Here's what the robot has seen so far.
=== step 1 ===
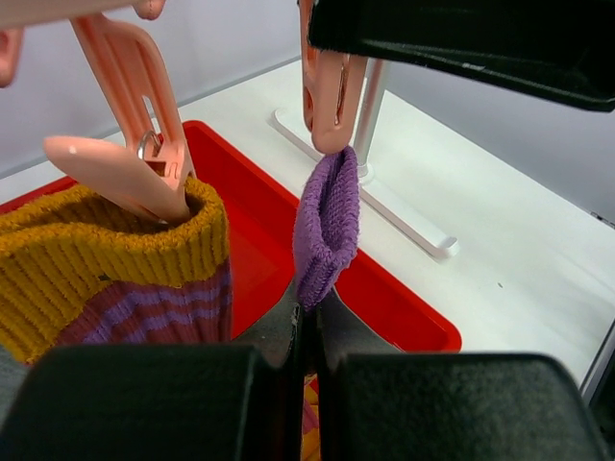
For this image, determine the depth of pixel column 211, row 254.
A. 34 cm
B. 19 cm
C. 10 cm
C. 10 cm
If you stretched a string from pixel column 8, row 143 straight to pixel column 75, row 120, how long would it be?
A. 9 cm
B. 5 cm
A. 9 cm
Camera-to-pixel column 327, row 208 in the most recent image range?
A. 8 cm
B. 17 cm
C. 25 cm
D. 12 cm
D. 12 cm
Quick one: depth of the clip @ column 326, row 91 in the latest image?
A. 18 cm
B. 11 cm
B. 11 cm
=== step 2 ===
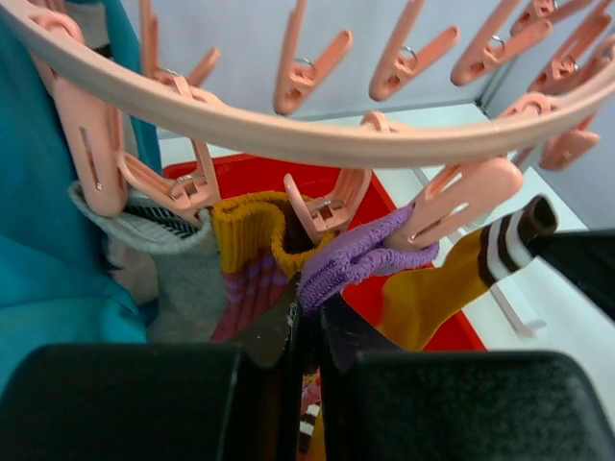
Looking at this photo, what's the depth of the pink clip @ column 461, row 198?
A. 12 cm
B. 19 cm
A. 12 cm
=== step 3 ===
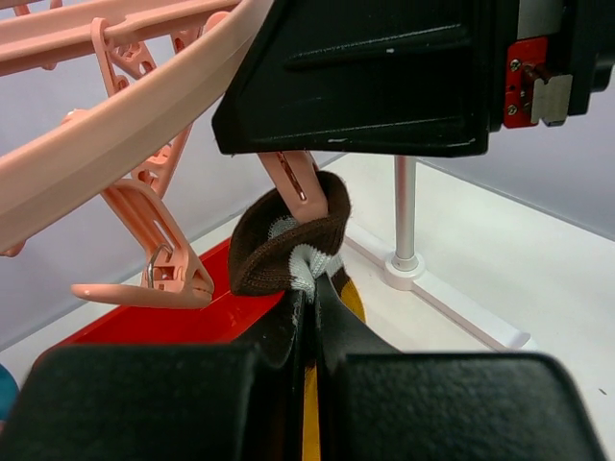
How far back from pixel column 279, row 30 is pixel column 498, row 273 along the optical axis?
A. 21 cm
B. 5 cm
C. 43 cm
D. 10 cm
C. 43 cm
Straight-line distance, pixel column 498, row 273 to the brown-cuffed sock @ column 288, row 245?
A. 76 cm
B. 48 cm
B. 48 cm
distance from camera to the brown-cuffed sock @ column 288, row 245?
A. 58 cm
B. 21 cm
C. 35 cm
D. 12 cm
D. 12 cm
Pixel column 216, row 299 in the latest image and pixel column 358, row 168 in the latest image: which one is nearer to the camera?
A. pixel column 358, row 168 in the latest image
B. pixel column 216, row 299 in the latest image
B. pixel column 216, row 299 in the latest image
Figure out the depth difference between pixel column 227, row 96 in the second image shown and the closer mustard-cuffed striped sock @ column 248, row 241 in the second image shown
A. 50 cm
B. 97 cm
A. 50 cm
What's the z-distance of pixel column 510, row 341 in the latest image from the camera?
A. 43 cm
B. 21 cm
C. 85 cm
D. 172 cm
A. 43 cm
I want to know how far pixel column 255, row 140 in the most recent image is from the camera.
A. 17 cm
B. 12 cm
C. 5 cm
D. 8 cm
B. 12 cm
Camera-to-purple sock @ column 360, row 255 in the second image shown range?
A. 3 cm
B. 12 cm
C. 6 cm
B. 12 cm
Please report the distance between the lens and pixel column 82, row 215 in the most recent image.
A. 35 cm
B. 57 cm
B. 57 cm
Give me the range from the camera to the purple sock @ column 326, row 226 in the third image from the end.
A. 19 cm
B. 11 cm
B. 11 cm
